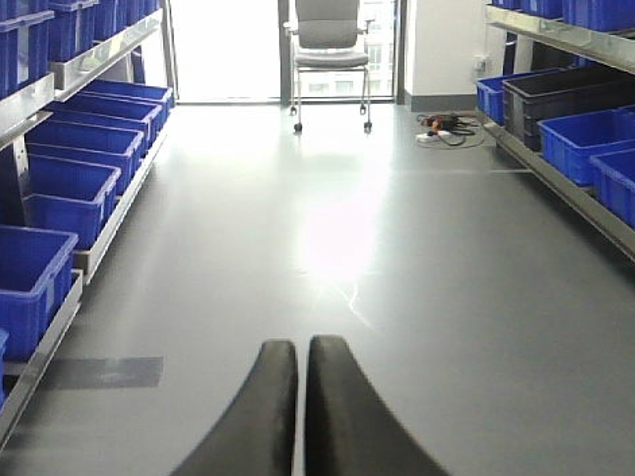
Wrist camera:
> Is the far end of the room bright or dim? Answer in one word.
Bright
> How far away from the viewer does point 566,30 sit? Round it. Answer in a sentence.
I'd say 2.5m.
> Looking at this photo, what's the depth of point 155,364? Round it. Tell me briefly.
Looks like 1.8m.
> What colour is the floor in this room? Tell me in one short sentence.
The floor is grey.
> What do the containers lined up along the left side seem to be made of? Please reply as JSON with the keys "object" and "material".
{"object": "containers along the left side", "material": "plastic"}
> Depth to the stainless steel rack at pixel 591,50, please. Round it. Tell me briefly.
2.3m or so.
